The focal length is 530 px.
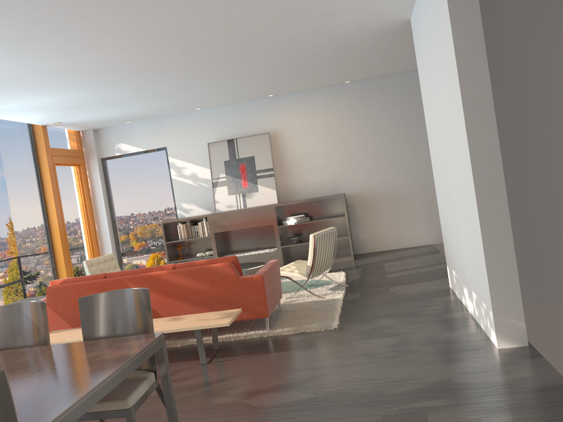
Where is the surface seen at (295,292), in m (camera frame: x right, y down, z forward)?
(0.18, 1.02, 6.61)

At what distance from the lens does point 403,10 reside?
5.71 metres

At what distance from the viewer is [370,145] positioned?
9657 millimetres

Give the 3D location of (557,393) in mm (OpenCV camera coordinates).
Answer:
(1628, 1078, 3137)

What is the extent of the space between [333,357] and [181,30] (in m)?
3.43

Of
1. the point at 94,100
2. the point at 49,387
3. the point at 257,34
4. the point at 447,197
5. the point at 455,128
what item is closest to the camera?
the point at 49,387

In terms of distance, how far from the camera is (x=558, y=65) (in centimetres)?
475

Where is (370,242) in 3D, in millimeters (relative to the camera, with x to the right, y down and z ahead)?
(1641, 588, 9784)

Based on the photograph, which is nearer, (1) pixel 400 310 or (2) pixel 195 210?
(1) pixel 400 310

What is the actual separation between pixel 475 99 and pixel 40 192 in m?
7.66

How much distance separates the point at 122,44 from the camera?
17.5 ft

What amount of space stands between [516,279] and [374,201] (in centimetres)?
581

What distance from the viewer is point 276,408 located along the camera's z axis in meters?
3.54

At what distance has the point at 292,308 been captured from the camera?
615cm

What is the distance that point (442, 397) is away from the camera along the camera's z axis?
131 inches

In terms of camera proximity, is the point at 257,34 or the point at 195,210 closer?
the point at 257,34

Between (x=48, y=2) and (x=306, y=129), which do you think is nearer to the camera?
(x=48, y=2)

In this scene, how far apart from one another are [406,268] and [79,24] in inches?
210

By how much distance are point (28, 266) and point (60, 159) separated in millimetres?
2085

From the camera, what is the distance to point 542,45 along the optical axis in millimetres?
4764

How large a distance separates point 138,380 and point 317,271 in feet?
12.5

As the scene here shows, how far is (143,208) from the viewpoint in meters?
10.5

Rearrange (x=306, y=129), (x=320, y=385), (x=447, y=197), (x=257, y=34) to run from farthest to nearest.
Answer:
1. (x=306, y=129)
2. (x=257, y=34)
3. (x=447, y=197)
4. (x=320, y=385)
